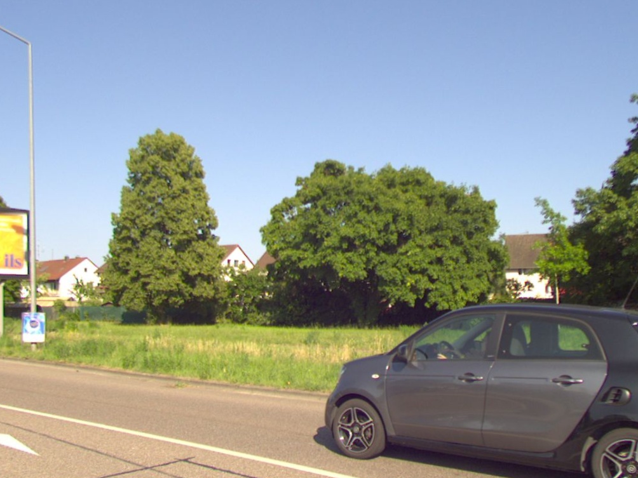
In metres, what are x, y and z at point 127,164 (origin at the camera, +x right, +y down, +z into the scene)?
(-15.31, -5.75, 50.74)

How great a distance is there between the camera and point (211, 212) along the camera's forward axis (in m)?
50.8

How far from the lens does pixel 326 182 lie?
4331cm

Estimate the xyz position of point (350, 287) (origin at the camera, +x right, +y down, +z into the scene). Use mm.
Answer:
(2129, 3207, 42952)

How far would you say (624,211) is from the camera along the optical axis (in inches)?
1275

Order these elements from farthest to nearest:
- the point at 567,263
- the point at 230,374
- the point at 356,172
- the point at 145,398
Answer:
the point at 356,172 > the point at 567,263 > the point at 230,374 > the point at 145,398

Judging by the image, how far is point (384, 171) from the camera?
138ft

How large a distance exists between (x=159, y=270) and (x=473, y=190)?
76.1ft

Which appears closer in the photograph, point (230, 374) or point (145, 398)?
point (145, 398)

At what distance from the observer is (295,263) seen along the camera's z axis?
38825 mm

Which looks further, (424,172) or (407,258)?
(424,172)

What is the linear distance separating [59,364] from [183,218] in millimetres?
31612

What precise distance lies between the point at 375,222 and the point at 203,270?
56.5 ft

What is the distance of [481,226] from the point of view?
122 ft

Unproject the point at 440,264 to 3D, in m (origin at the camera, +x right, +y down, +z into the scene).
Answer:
(7.27, 1.50, 38.21)

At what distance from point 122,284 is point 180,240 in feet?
18.9

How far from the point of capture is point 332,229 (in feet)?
119

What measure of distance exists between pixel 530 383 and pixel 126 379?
11054mm

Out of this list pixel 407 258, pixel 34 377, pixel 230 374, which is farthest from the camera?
pixel 407 258

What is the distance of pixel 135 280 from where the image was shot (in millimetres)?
47125

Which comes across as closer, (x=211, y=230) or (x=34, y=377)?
(x=34, y=377)

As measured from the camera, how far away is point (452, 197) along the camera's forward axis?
38.0m

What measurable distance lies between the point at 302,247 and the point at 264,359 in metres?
23.6
